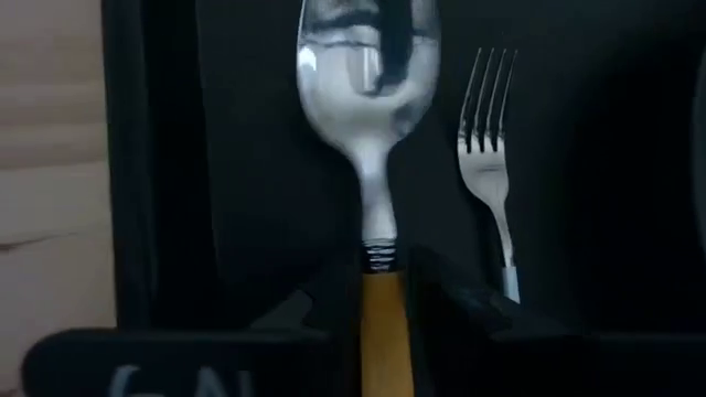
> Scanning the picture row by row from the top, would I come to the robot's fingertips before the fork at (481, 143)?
no
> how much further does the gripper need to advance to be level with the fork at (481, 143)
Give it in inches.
1.9in
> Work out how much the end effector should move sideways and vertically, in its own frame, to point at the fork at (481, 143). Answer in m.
0.041m to the right / 0.028m up
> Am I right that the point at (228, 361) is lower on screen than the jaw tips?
yes
